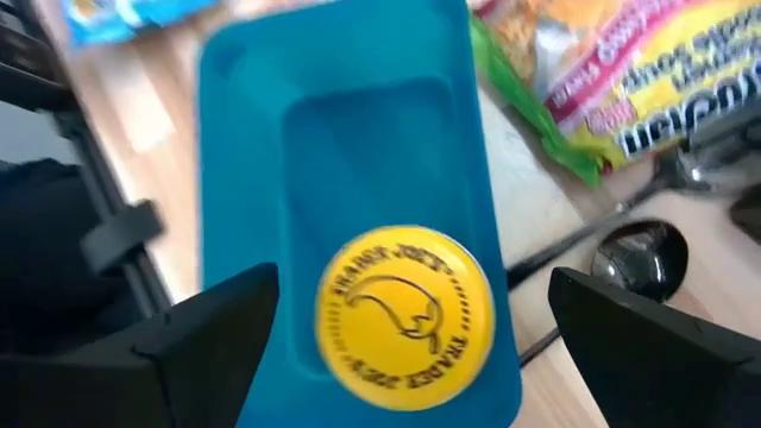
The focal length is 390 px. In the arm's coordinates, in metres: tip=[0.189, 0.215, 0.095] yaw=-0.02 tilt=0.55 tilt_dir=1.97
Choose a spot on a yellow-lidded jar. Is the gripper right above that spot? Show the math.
Yellow-lidded jar: pixel (404, 323)
Going straight down, the gripper lands at: (418, 281)
Offset right in the picture ≈ -0.002 m
Offset up in the picture ≈ -0.010 m
Picture right, in the arm's axes = (cos(yaw), sin(yaw)) = (cos(-0.02), sin(-0.02)) = (1.000, -0.020)
Picture up, in the arm's axes = (-sin(yaw), cos(yaw)) = (0.020, 1.000)
Move = offset right × picture right + offset up × picture up = -0.002 × (1.000, -0.020) + (-0.010) × (0.020, 1.000) = (-0.002, -0.010) m
Goal = tip + move = (0.189, 0.215) + (-0.002, -0.010) = (0.187, 0.205) m
Length of the move = √((-0.002)² + (-0.010)²) = 0.010 m
Lined up (within 0.02 m)? 0.010 < 0.02, so yes
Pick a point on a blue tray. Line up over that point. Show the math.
Blue tray: pixel (346, 143)
Going straight down, the gripper lands at: (418, 281)
Offset right in the picture ≈ -0.058 m
Offset up in the picture ≈ 0.079 m
Picture right, in the arm's axes = (cos(yaw), sin(yaw)) = (cos(-0.02), sin(-0.02)) = (1.000, -0.020)
Picture up, in the arm's axes = (-sin(yaw), cos(yaw)) = (0.020, 1.000)
Move = offset right × picture right + offset up × picture up = -0.058 × (1.000, -0.020) + 0.079 × (0.020, 1.000) = (-0.056, 0.080) m
Goal = tip + move = (0.189, 0.215) + (-0.056, 0.080) = (0.133, 0.295) m
Length of the move = √((-0.056)² + 0.080²) = 0.098 m
Lined up before moving (within 0.02 m)? 0.098 ≥ 0.02, so no
